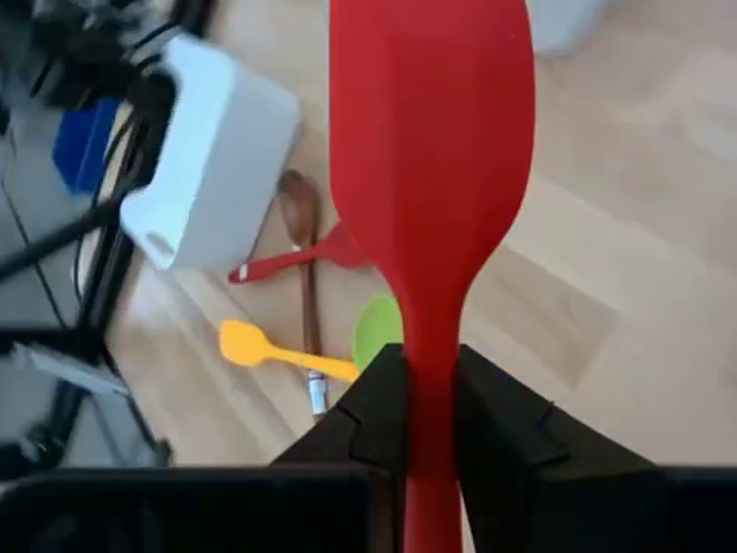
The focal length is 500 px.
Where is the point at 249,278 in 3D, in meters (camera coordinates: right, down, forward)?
(-0.115, 0.002, 0.479)

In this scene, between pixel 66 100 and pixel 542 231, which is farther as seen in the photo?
pixel 66 100

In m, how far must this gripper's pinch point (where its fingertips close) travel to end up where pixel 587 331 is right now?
0.212

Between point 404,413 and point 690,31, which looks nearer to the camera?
point 404,413

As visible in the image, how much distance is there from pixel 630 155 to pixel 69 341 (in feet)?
2.356

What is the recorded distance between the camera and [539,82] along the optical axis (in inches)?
12.42

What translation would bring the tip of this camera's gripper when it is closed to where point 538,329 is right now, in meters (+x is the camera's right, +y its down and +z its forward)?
(0.093, 0.014, 0.196)

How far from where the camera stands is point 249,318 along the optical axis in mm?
498

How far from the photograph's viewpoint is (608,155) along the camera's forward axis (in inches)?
11.19

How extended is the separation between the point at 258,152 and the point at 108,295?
1.311ft

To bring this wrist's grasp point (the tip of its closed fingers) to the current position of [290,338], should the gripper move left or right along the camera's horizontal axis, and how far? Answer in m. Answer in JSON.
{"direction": "left", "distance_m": 0.083}

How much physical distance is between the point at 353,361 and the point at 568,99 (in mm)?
242

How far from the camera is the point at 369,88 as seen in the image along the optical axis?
92 mm

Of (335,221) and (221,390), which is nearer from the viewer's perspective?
(335,221)

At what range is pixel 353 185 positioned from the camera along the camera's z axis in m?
0.095

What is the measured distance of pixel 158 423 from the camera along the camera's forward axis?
60.9 centimetres

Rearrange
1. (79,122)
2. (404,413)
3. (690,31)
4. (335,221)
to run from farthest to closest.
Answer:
(79,122), (335,221), (690,31), (404,413)

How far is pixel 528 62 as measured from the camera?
88mm

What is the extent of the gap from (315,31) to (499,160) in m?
0.430

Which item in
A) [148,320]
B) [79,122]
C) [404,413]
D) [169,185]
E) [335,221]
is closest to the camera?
[404,413]

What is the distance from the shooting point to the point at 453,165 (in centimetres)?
8.9

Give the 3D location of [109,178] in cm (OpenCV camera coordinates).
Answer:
(-38.4, -14.5, 73.7)

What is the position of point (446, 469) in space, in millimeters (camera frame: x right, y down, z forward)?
(14, 36, 91)

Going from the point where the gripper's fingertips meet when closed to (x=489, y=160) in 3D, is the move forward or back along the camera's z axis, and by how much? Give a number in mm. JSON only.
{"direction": "back", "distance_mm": 20}

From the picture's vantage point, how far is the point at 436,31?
0.286ft

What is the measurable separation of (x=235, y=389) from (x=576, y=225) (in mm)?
365

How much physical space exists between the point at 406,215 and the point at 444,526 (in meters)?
0.058
